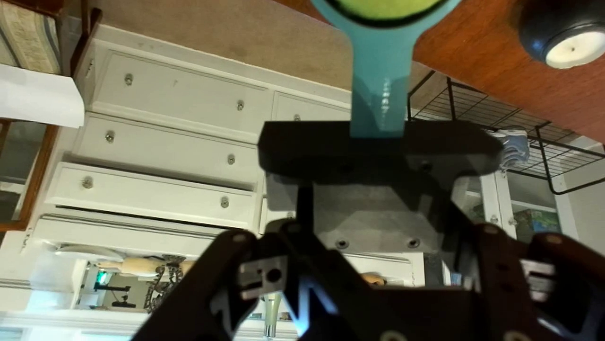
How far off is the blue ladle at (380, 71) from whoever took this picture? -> 0.127 m
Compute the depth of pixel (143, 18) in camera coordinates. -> 1.324 m
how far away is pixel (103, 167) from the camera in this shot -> 1.178 m
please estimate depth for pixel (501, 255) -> 0.102 m
